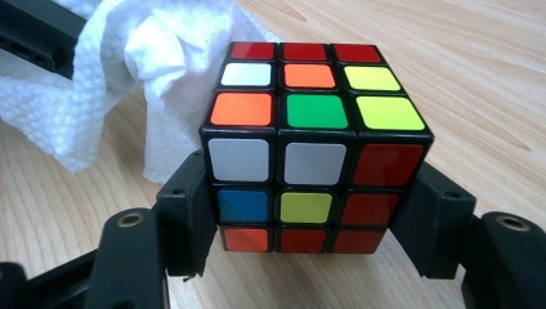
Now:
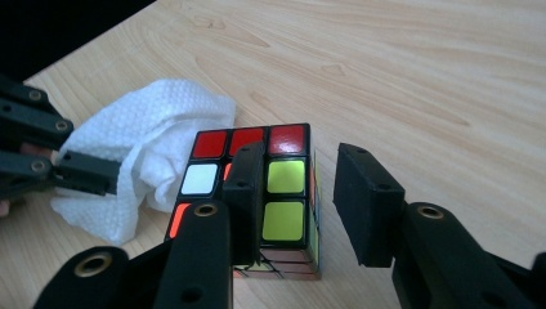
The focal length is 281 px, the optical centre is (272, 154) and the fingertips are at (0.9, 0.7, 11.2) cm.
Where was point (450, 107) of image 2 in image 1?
[507, 126]
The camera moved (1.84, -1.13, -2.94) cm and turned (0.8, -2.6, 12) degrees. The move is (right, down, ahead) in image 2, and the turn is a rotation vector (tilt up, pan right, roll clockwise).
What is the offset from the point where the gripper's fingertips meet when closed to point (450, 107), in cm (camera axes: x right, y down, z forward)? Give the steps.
In image 1: (507, 126)
Lens distortion: small
Without the rotation = (507, 126) rotated by (-0.8, 2.6, -12) degrees = (518, 78)
Disparity in x = 518 - 450 = 68 px
Pixels from centre = 518 - 272 = 246 px
Depth = (focal length * move right - pixels from centre * move ahead) / disparity = (281 * 1.84 - 246 * (-2.94)) / 68 = (517.04 - (-723.24)) / 68 = 1240.28 / 68 = 18.2 cm
Right of the camera = (x - centre x) * depth / focal length = (450 - 272) * 18.2 / 281 = 11.5 cm
Down from the camera = (y - centre y) * depth / focal length = (107 - 154) * 18.2 / 281 = -3.0 cm
From the fingertips = (right, down, depth) - fingertips = (11.5, -3.0, 18.2) - (0.9, 0.7, 11.2) = (10.6, -3.7, 7.0) cm
Between the fingers? no
